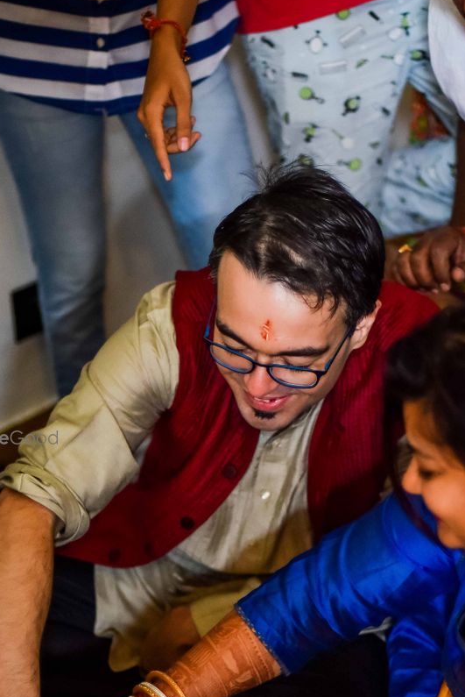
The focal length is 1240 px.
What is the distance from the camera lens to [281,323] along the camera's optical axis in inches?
72.4

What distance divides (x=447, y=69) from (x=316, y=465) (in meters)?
0.89

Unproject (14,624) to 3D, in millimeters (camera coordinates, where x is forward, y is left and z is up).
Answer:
(1822, 319, -404)

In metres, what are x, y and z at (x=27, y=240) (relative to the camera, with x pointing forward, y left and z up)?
(3.29, 0.53, 0.28)

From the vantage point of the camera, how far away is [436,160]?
281 cm

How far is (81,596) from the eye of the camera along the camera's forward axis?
92.5 inches

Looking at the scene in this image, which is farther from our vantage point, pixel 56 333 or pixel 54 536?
pixel 56 333

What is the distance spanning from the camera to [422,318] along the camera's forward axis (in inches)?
84.2

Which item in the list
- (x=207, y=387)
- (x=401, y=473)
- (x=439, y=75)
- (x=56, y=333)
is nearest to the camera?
(x=401, y=473)

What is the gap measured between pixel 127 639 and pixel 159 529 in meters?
0.26

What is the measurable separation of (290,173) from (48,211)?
0.99 meters

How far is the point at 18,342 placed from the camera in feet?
11.0

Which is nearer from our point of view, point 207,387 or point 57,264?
point 207,387

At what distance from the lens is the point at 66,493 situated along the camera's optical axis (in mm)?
1928

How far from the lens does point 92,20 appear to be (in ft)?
8.93

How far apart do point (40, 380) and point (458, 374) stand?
221 cm

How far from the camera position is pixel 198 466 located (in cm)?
214

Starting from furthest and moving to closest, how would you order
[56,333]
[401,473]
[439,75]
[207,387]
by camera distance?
[56,333] → [439,75] → [207,387] → [401,473]

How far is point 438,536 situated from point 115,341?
0.67 m

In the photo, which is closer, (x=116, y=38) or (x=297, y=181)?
(x=297, y=181)

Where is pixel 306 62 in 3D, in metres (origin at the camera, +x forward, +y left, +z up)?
(2.58, -0.15, 0.58)

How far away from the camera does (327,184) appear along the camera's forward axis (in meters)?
1.98

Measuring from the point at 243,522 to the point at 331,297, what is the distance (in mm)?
519
